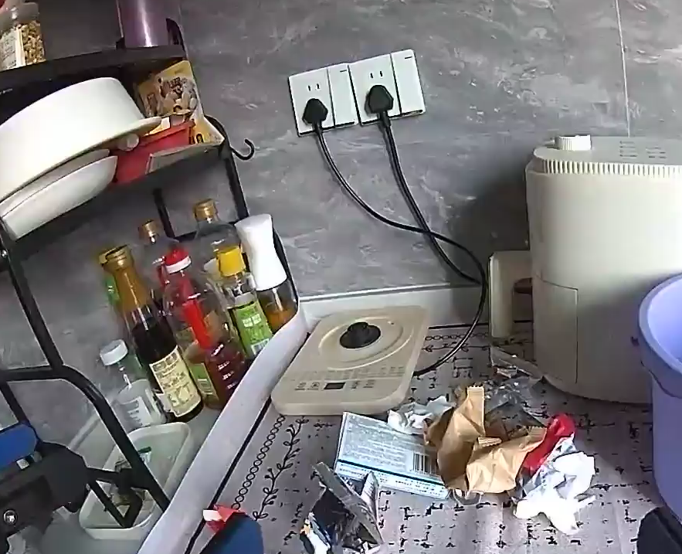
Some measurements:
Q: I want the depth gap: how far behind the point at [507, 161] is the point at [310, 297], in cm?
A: That's about 17.5 centimetres.
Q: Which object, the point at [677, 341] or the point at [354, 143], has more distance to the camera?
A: The point at [354, 143] is further.
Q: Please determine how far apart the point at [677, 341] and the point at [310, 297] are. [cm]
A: Close to 54.4 centimetres.
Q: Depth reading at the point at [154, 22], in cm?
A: About 57.7 centimetres from the camera.
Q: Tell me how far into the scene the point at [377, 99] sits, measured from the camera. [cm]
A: Around 58.5 centimetres.
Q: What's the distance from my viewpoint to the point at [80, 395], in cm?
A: Looks like 58.1 centimetres.
